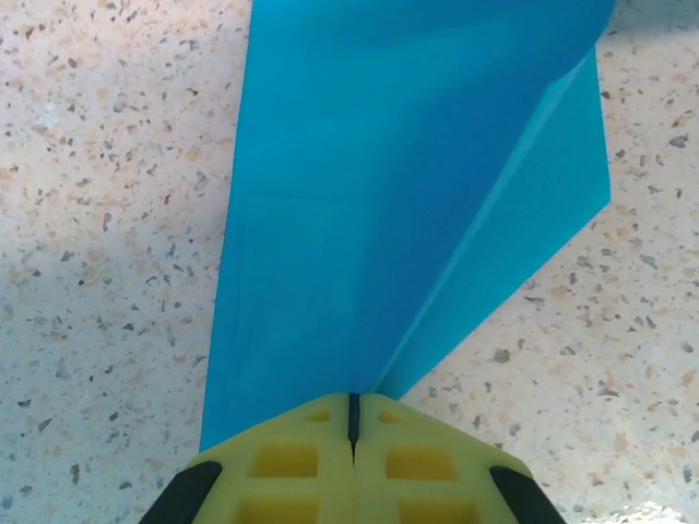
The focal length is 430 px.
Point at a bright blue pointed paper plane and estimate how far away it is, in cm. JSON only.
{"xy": [421, 157], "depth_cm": 10.9}
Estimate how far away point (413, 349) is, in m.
0.100
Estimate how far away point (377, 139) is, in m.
0.110
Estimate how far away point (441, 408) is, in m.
0.097
